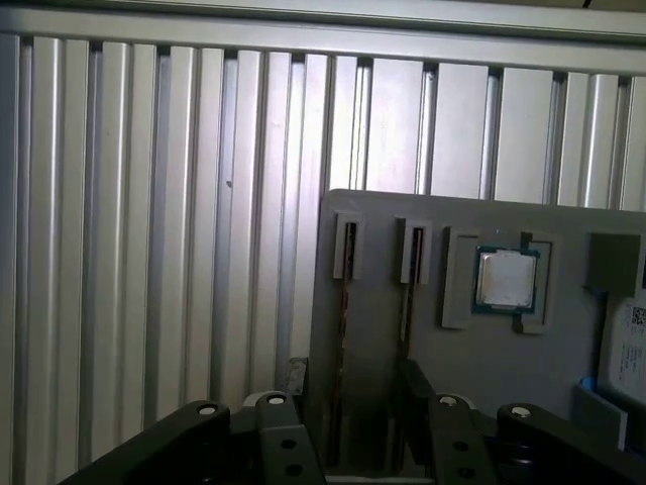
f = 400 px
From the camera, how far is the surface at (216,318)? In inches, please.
9.5 in
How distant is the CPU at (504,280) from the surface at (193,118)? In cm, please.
20.1 cm
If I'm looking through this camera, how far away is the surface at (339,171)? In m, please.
0.236 m
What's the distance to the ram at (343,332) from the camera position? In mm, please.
233 mm
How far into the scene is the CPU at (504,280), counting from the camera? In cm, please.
22.2 cm
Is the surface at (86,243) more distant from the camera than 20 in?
No
